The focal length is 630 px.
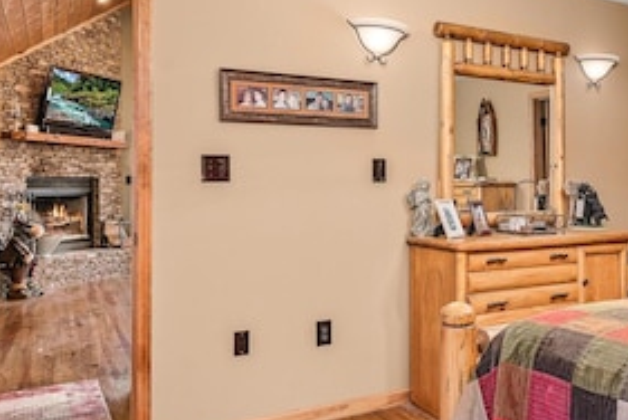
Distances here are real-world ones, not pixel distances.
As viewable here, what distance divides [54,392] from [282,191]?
1.83 m

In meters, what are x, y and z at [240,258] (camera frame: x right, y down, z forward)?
(-0.31, 0.22, 3.14)

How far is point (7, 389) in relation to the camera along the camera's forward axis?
13.3 feet

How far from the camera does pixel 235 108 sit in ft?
10.2

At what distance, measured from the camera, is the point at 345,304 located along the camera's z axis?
3.36 meters

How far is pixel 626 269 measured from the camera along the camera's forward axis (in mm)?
3388

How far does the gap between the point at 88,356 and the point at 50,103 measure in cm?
404

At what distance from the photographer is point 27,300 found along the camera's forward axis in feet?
22.6

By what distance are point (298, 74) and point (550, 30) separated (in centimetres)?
176

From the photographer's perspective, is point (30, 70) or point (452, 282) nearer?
point (452, 282)

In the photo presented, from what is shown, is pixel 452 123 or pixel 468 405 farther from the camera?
pixel 452 123

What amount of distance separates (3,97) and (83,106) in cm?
83

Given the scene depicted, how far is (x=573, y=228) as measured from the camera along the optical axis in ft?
12.4

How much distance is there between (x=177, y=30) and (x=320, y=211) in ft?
3.56

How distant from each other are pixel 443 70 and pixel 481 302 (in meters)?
1.33

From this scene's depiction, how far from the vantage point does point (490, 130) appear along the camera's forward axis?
12.0ft

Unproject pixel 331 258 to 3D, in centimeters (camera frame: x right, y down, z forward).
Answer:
(12, 24, 333)

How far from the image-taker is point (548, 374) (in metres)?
1.36

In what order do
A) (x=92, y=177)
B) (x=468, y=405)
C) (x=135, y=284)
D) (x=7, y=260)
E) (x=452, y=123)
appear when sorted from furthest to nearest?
(x=92, y=177) > (x=7, y=260) > (x=452, y=123) > (x=135, y=284) > (x=468, y=405)

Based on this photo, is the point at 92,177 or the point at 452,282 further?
the point at 92,177

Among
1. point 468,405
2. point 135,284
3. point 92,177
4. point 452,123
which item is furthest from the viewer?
point 92,177

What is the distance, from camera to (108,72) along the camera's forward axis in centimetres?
852

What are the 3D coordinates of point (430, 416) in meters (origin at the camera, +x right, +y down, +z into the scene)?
(0.62, 1.05, 3.26)
